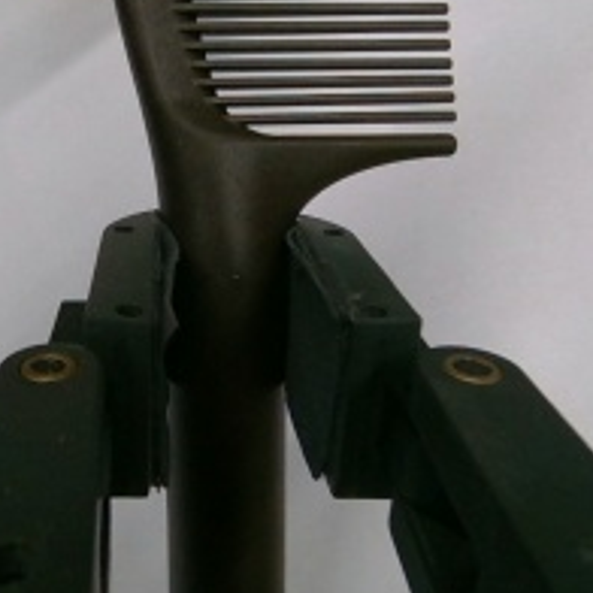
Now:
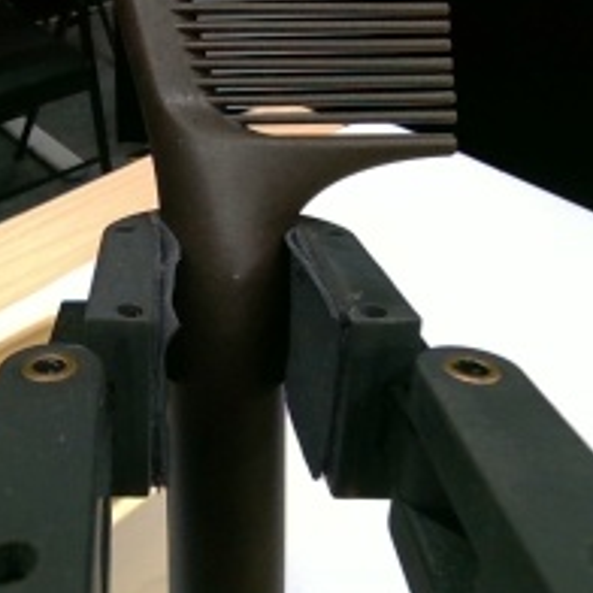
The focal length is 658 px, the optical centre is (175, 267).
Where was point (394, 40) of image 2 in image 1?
moved
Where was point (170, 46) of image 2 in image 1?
moved
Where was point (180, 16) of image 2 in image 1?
moved
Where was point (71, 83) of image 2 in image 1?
out of view
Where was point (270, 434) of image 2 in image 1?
on the gripper
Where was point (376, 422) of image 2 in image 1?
on the gripper
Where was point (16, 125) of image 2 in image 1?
out of view
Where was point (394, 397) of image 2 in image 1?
on the gripper
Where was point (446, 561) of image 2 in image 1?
on the gripper
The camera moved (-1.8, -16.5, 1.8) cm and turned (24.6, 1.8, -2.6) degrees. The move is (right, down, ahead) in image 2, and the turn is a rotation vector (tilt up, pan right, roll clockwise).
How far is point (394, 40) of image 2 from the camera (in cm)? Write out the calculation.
Same point in image 1: it moved, so can't triangulate
Depth: about 10.4 cm
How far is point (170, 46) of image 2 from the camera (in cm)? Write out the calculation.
Same point in image 1: it moved, so can't triangulate
Depth: about 10.2 cm
